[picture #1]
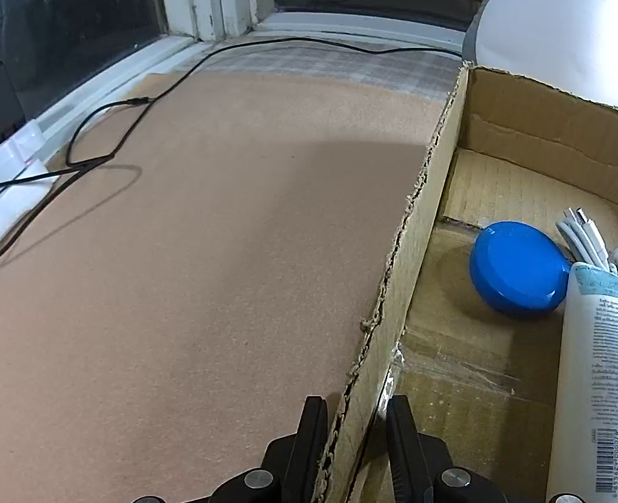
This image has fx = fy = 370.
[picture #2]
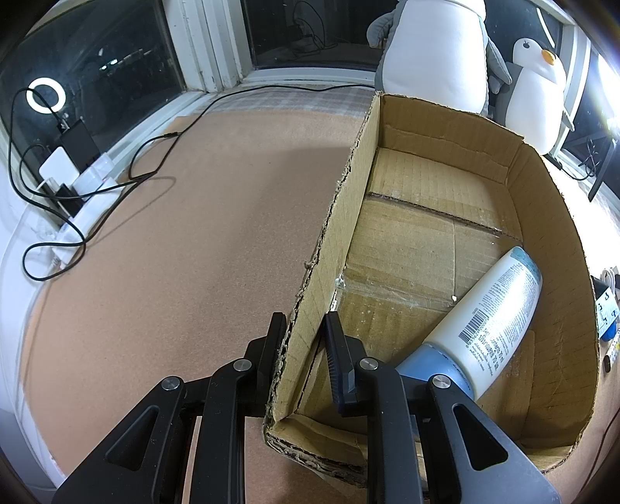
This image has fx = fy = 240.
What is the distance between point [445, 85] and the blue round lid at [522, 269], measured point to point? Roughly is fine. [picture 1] 25 centimeters
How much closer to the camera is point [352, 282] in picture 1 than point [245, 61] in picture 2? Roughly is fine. 21 centimeters
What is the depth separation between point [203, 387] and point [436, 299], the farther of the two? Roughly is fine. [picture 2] 6 centimeters
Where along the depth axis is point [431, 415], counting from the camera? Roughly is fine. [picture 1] 12 centimeters
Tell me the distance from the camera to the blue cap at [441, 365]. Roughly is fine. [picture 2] 9 centimeters
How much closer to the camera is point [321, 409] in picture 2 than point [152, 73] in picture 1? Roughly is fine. 29 centimeters
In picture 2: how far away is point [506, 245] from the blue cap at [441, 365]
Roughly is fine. 14 centimeters
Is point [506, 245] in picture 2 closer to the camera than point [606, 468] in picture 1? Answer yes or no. No
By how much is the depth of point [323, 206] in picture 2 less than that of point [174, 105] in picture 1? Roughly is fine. 13 centimeters
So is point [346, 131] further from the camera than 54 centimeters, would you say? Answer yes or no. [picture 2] No
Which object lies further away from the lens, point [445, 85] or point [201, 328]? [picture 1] Point [445, 85]
